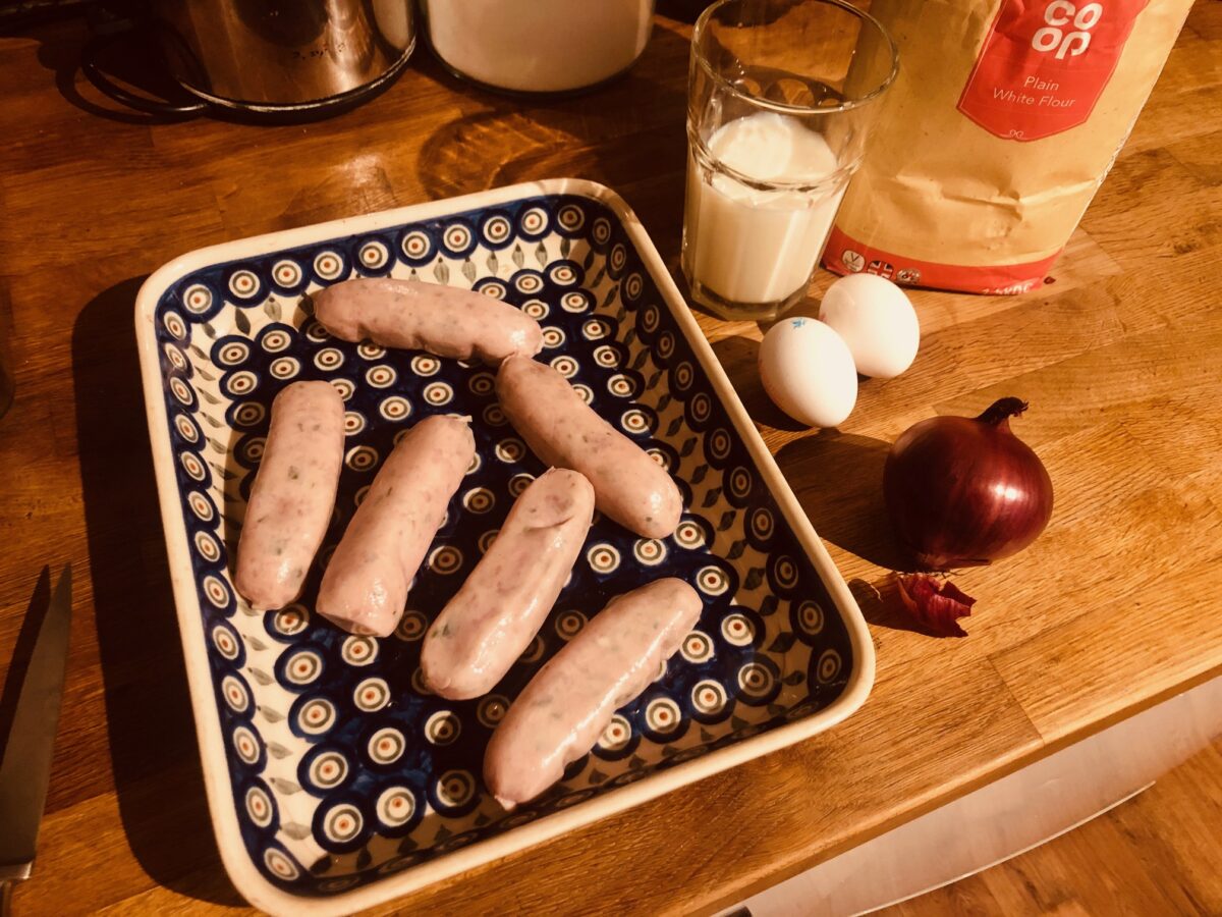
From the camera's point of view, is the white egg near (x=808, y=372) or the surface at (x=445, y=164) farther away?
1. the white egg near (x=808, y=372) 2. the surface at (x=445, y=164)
2.
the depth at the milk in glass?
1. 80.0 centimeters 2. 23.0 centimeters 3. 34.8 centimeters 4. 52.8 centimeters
4.
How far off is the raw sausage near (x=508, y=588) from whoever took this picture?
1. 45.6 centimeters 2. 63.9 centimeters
1.
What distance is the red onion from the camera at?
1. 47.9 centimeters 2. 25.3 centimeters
1.
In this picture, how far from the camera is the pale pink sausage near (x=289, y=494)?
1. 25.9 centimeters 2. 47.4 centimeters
2.
